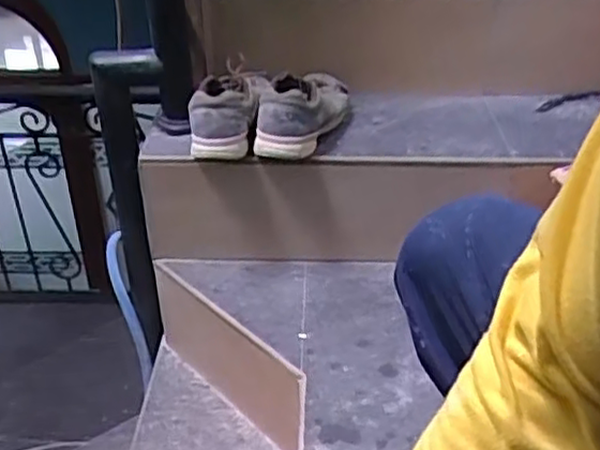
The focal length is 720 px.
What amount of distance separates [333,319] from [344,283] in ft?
0.30

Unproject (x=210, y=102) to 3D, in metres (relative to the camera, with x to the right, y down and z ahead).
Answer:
(-0.133, -0.183, 1.067)

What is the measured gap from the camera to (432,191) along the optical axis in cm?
116.2

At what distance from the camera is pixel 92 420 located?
6.451 feet

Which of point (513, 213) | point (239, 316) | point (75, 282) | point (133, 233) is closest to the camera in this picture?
point (513, 213)

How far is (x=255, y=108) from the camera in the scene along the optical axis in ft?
3.66

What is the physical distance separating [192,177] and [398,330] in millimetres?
407

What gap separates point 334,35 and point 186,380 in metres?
0.68

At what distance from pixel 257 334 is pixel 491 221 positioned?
601mm

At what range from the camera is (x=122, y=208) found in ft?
4.35

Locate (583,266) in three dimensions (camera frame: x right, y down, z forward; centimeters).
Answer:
(13.6, 2.0, 34.4)

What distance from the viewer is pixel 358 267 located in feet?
3.96

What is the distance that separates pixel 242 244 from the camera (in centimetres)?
119.1

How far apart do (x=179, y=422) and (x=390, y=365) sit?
1.287 feet

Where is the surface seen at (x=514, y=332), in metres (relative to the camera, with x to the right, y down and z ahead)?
(0.121, 0.061, 0.405)

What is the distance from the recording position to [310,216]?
3.778 feet

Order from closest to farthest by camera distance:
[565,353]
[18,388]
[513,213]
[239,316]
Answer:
[565,353] → [513,213] → [239,316] → [18,388]

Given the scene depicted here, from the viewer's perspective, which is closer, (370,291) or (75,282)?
(370,291)

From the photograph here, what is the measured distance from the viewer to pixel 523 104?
4.292 feet

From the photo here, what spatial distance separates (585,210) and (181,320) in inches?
39.33

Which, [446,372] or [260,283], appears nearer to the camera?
[446,372]

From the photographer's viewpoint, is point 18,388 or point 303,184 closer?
point 303,184

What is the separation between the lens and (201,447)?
1.15 meters
